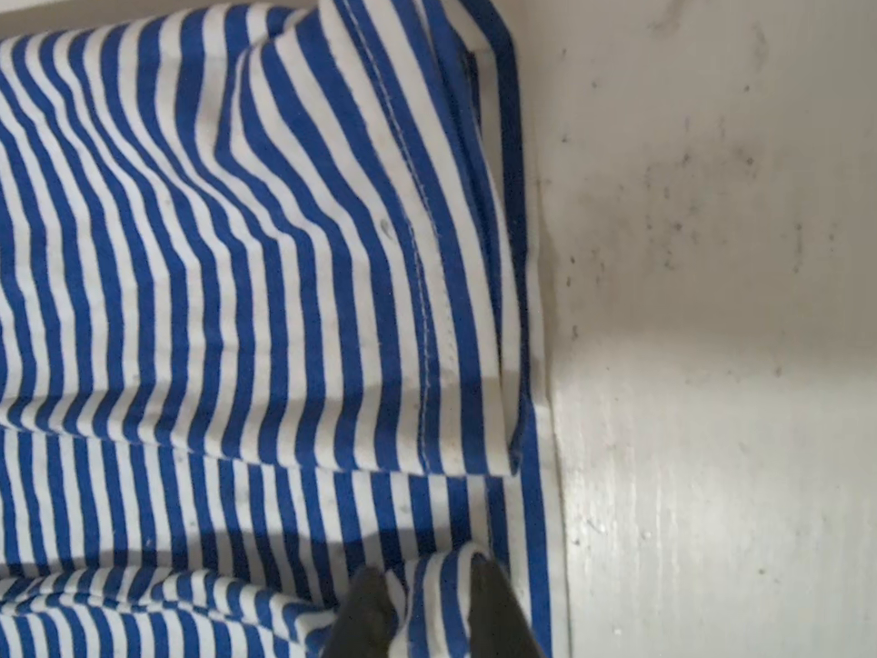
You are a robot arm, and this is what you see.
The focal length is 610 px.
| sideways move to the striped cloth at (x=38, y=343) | left 10 cm |
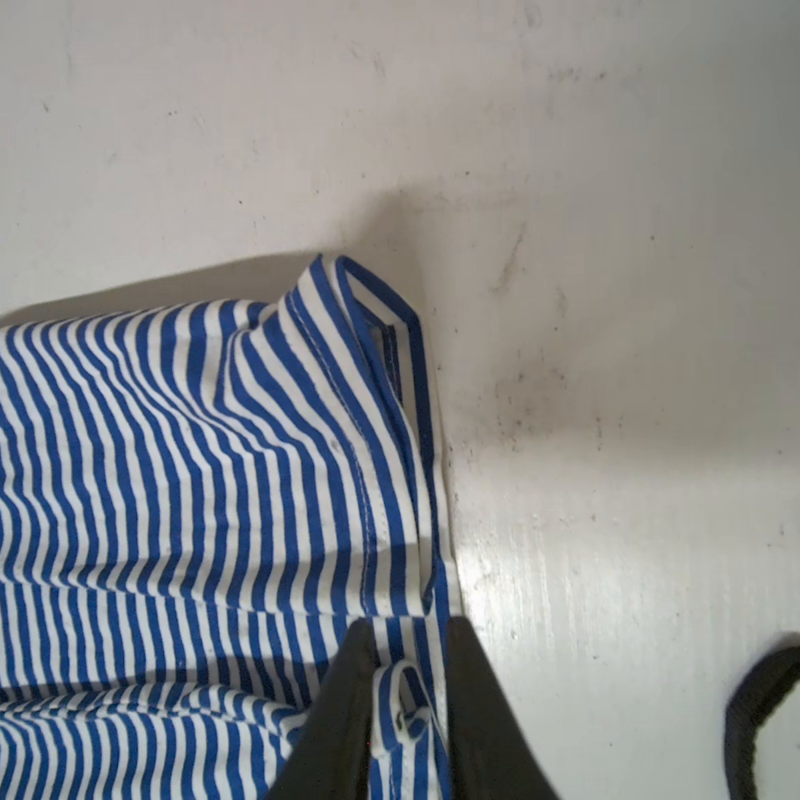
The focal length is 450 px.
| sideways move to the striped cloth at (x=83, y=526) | left 13 cm |
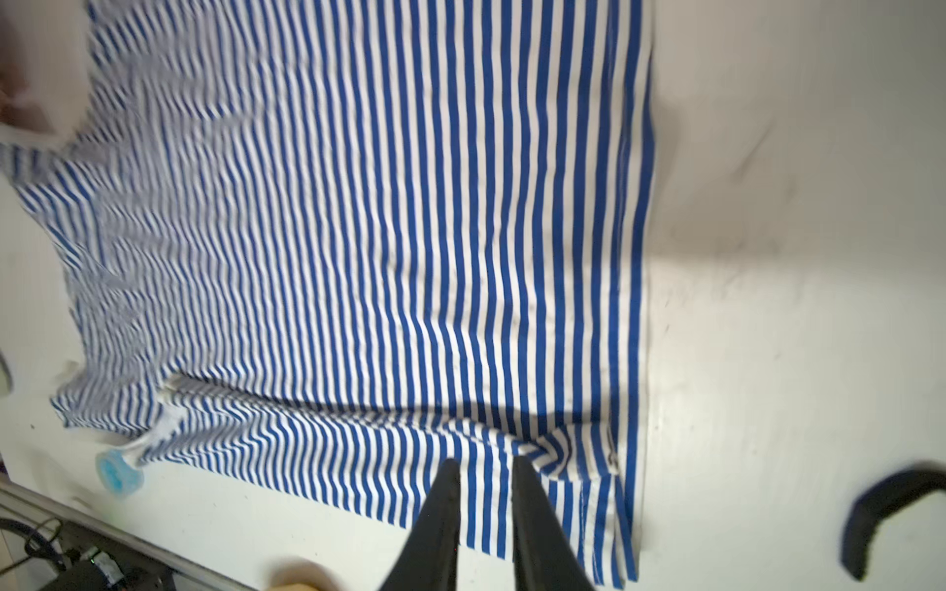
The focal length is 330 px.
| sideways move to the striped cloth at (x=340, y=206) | left 8 cm |
